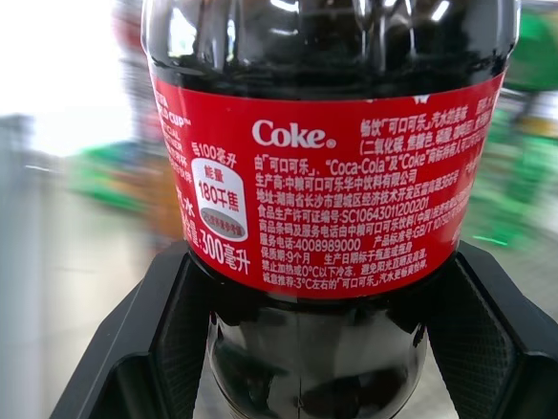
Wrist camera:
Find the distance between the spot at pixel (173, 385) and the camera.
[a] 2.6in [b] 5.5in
[a] 2.6in
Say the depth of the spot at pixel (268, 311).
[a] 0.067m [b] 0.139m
[a] 0.067m
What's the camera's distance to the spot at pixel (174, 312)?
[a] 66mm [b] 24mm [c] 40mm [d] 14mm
[a] 66mm
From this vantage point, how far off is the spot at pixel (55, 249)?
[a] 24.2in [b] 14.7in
[b] 14.7in
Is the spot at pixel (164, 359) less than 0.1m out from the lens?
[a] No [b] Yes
[b] Yes
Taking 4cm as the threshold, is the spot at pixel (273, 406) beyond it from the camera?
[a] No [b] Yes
[b] Yes
